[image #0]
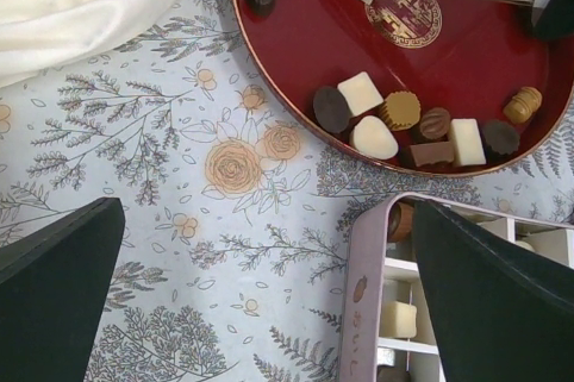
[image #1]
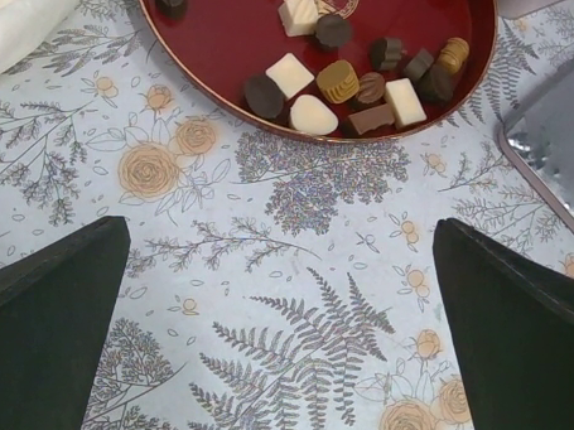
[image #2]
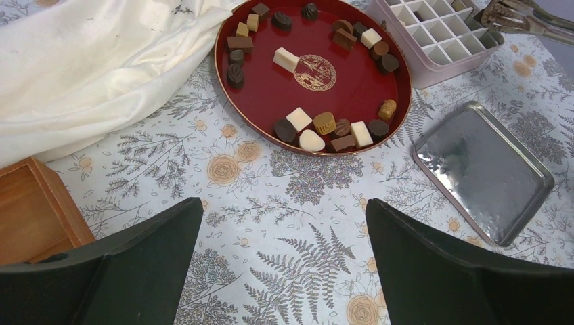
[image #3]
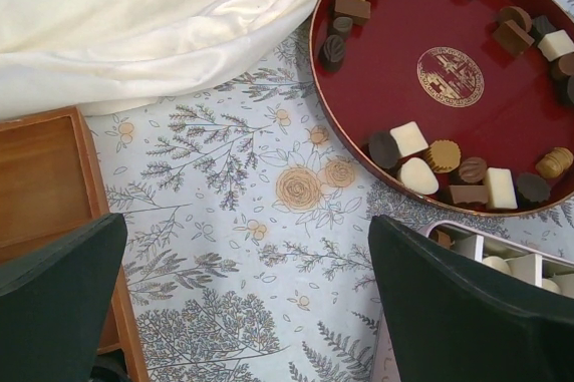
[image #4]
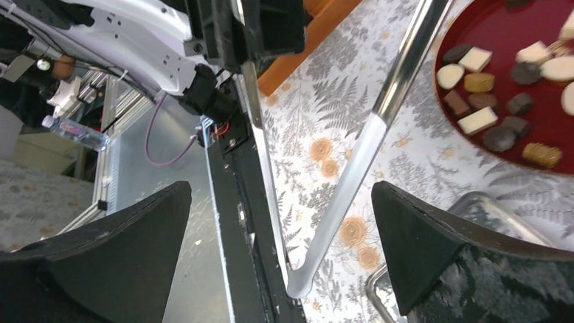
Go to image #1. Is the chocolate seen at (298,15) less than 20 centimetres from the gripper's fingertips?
no
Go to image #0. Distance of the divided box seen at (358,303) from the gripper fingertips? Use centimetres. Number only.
19.5
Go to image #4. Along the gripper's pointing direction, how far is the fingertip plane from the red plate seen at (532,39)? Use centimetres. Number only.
27.9
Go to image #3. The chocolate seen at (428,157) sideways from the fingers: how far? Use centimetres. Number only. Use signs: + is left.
-15.4
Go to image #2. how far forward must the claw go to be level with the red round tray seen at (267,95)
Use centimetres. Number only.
26.1
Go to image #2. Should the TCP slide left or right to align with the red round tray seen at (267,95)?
left
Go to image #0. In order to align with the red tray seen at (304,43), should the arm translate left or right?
right
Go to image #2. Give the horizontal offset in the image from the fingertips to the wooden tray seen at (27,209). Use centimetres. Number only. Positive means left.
27.0
